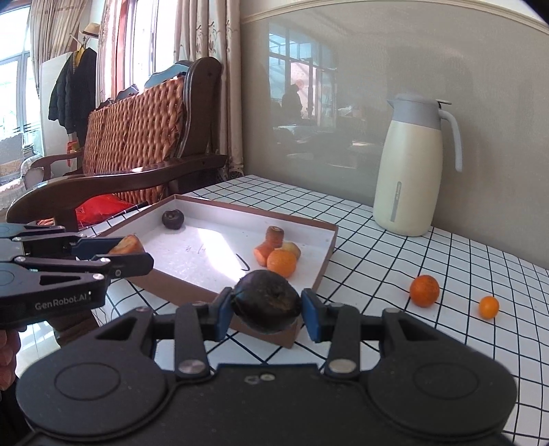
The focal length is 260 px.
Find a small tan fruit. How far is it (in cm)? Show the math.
Pixel: (290, 246)
Edge pixels: (282, 243), (300, 254)
Apparent span = √((300 - 282)² + (254 - 243)²) = 21 px
Physical span ≈ 3.1 cm
Distance = focal length · physical span / apparent span = 260 · 3.1 / 21 = 38.4 cm
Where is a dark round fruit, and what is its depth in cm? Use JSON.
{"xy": [266, 302], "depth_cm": 12.5}
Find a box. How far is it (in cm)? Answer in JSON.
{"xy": [205, 257], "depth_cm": 37.4}
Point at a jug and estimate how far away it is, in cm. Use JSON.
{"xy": [410, 167], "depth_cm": 39.4}
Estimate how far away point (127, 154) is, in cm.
94.6
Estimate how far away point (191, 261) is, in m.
0.36
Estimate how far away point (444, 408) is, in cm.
3.5
